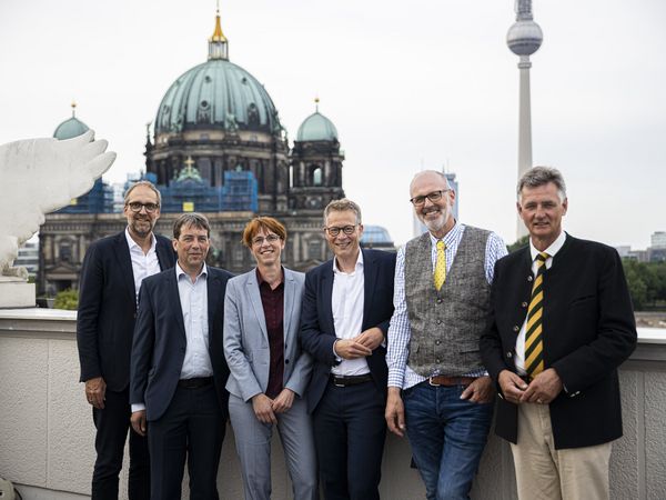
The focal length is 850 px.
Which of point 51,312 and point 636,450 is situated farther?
point 51,312

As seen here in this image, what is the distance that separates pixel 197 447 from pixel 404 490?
1.01m

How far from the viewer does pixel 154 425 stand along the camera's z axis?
3.88 metres

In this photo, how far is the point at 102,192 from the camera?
60125 millimetres

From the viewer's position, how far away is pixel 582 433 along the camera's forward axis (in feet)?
10.2

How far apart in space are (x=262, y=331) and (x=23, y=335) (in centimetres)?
193

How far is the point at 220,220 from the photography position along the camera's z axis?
5769 cm

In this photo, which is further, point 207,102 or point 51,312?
point 207,102

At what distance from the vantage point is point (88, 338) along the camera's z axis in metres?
4.12

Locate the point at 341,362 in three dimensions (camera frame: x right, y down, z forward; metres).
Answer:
(0.04, 0.49, 3.67)

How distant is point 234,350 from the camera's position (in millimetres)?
3773

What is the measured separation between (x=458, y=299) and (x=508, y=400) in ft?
1.52

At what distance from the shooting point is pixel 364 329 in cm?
369

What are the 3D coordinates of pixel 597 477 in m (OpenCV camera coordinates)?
(0.97, 0.83, 3.11)

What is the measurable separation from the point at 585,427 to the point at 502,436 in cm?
33

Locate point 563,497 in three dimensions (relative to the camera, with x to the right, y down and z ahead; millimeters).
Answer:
(851, 912, 3137)

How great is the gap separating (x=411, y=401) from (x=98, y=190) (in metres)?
58.3

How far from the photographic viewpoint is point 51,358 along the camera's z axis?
193 inches

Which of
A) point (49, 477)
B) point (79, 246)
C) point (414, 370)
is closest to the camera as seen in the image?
point (414, 370)

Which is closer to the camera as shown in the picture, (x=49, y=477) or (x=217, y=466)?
(x=217, y=466)

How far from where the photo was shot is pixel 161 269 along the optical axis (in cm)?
433

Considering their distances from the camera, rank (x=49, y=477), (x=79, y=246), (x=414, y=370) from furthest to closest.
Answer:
(x=79, y=246) > (x=49, y=477) > (x=414, y=370)

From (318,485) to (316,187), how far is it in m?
61.0
